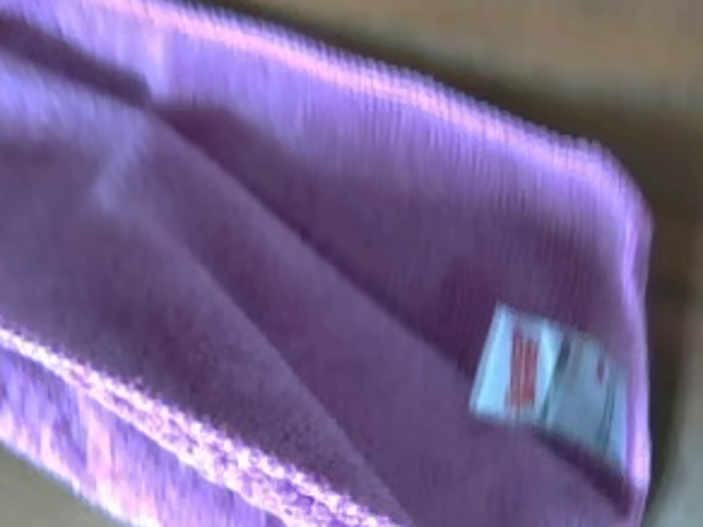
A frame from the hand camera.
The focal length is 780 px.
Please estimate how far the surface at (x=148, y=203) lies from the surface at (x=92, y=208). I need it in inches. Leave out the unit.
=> 0.6
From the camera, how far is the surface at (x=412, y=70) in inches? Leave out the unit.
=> 6.7
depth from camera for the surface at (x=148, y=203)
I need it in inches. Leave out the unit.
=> 7.5
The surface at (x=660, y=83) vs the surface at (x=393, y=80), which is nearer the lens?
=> surface at (x=660, y=83)
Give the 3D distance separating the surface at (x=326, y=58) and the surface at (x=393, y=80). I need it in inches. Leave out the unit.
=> 0.7
